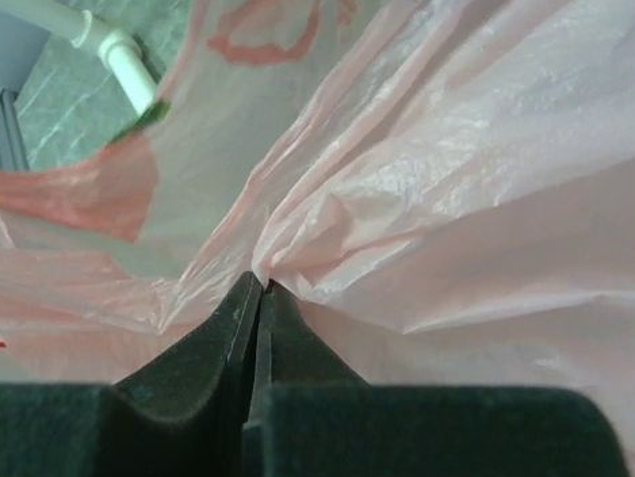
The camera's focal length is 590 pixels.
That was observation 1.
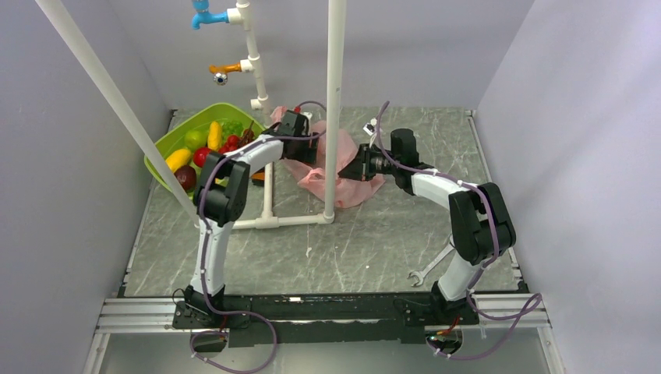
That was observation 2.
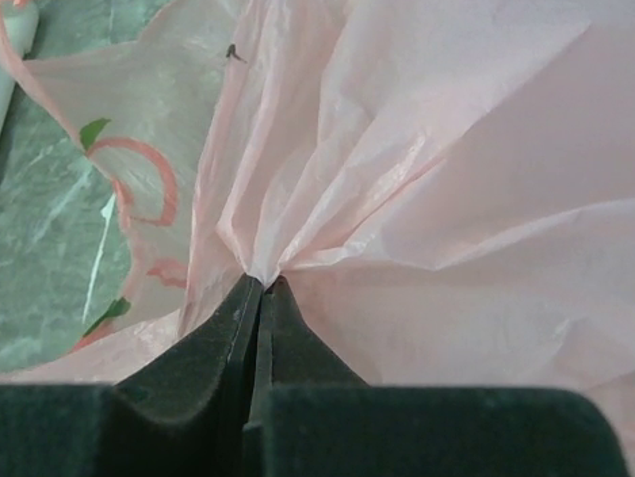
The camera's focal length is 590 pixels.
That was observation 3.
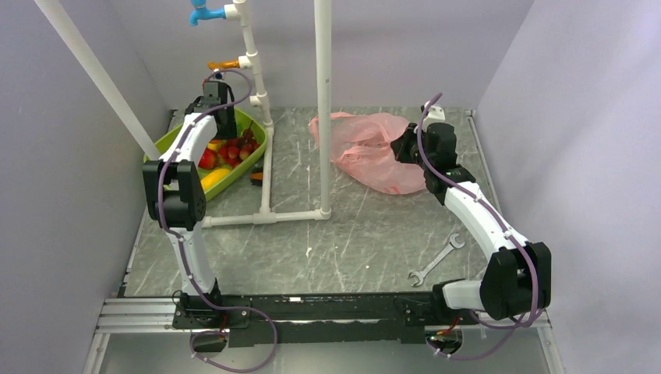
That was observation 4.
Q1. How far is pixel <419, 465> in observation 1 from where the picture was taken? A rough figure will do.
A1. 3 centimeters.

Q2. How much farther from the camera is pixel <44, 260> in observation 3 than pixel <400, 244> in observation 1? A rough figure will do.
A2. 29 centimeters.

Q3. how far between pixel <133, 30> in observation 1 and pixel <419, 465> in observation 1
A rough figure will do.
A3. 56 centimeters.

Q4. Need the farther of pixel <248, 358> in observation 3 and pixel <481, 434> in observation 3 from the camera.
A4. Pixel <248, 358> in observation 3.

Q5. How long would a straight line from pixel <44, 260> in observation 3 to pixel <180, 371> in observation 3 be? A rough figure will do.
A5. 41 centimeters.

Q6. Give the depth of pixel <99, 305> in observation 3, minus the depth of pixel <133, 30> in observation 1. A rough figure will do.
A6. -10 centimeters.

